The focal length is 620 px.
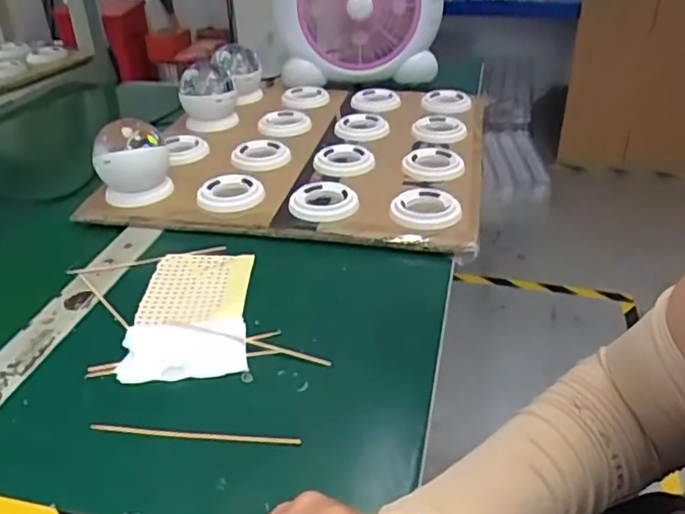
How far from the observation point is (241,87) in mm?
1004

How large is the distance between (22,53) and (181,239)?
3.274 ft

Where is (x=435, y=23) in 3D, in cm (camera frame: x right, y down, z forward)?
(16.5, -41.4, 109.7)

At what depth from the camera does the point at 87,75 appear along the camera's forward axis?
145.7cm

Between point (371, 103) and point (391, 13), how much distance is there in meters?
0.235

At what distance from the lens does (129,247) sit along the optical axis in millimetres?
635

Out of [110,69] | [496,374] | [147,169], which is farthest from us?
[496,374]

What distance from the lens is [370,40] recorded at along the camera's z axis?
3.577 ft

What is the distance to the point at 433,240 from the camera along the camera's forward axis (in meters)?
0.608

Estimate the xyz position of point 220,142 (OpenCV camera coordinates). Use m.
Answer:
(-0.173, -0.162, 0.878)

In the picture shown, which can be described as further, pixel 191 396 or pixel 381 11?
pixel 381 11

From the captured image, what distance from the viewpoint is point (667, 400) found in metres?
0.376

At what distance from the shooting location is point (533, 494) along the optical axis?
316mm

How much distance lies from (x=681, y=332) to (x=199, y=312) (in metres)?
0.360

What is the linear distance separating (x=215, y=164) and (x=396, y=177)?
0.812 ft

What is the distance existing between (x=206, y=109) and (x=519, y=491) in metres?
0.730

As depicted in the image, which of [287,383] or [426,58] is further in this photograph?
[426,58]

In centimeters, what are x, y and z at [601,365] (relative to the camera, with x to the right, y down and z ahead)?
(15.9, 6.6, 38.0)

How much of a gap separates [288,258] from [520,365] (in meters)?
1.317

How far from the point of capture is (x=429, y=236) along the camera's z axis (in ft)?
2.004

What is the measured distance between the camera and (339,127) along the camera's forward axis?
2.870ft

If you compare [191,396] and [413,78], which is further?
[413,78]

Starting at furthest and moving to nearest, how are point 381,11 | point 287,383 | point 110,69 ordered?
1. point 110,69
2. point 381,11
3. point 287,383
